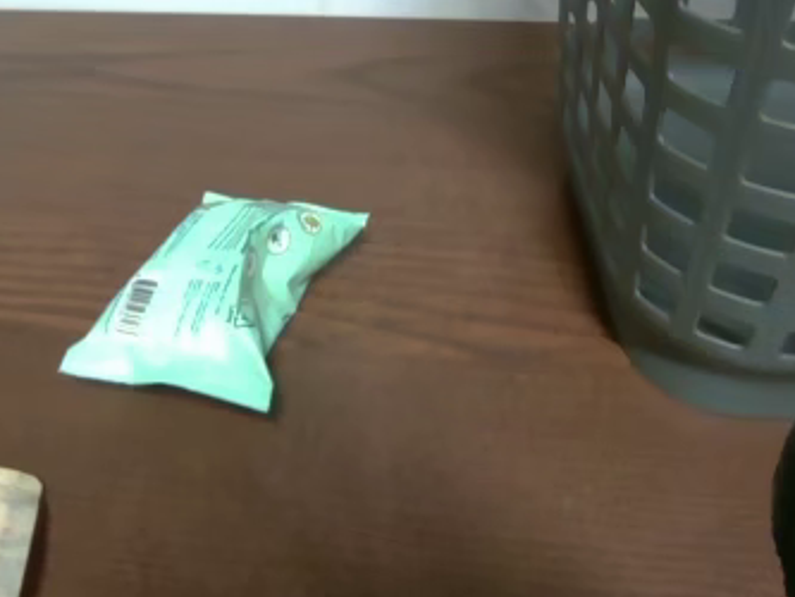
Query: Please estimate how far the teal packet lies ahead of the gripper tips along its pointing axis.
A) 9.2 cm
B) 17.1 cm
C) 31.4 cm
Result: B) 17.1 cm
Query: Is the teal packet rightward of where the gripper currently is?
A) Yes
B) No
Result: B) No
